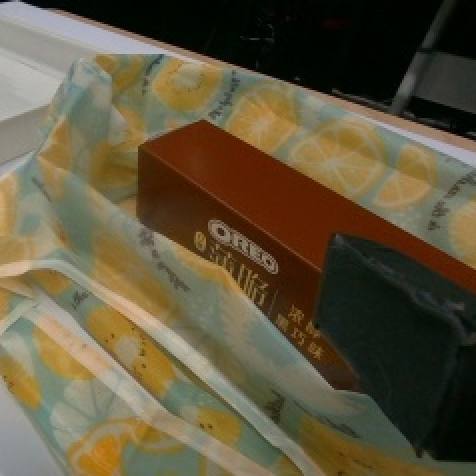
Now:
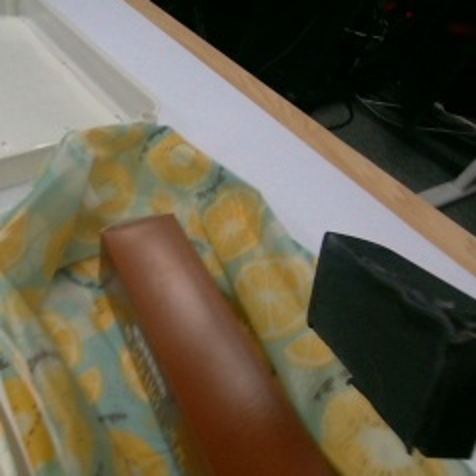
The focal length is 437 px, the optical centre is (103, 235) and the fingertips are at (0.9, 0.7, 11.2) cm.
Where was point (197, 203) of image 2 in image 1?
[212, 120]
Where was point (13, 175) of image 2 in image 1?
[9, 147]
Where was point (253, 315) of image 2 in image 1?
[324, 183]
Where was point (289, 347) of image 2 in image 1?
[376, 198]
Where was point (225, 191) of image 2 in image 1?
[241, 96]
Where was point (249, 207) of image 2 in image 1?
[273, 100]
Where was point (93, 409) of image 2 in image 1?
[193, 315]
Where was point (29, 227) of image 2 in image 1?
[71, 139]
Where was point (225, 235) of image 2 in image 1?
[256, 134]
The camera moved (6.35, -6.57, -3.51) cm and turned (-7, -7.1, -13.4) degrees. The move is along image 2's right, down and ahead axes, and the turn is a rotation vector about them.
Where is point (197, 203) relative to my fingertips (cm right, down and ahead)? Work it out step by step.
Same point in image 1: (212, 120)
Lens distortion: small
Without the rotation = (212, 120) rotated by (7, 7.1, 13.4) degrees = (309, 93)
Parallax in x = 309 − 197 = 112 px
Pixels from centre = 309 − 103 = 206 px
Depth = (focal length × move right − pixels from centre × move ahead) / parallax = (437 × 6.35 − 206 × (-3.51)) / 112 = (2774.95 − (-723.06)) / 112 = 3498.01 / 112 = 31.2 cm
Right of the camera = (x − centre x) × depth / focal length = (197 − 103) × 31.2 / 437 = 6.7 cm
Down from the camera = (y − centre y) × depth / focal length = (203 − 235) × 31.2 / 437 = -2.3 cm
Offset = (right, down, depth) − fingertips = (6.7, -2.3, 31.2) − (0.9, 0.7, 11.2) = (5.8, -3.0, 20.0) cm
If I closed now, would that point be between the fingertips? no
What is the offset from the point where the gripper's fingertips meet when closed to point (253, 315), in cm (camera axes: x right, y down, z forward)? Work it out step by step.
Same point in image 1: (324, 183)
Lens distortion: small
Without the rotation = (324, 183) rotated by (7, 7.1, 13.4) degrees = (414, 187)
Parallax in x = 414 − 253 = 161 px
Pixels from centre = 414 − 103 = 311 px
Depth = (focal length × move right − pixels from centre × move ahead) / parallax = (437 × 6.35 − 311 × (-3.51)) / 161 = (2774.95 − (-1091.61)) / 161 = 3866.56 / 161 = 24.0 cm
Right of the camera = (x − centre x) × depth / focal length = (253 − 103) × 24.0 / 437 = 8.2 cm
Down from the camera = (y − centre y) × depth / focal length = (315 − 235) × 24.0 / 437 = 4.4 cm
Offset = (right, down, depth) − fingertips = (8.2, 4.4, 24.0) − (0.9, 0.7, 11.2) = (7.3, 3.7, 12.8) cm
If I closed now, would that point be between the fingertips? no
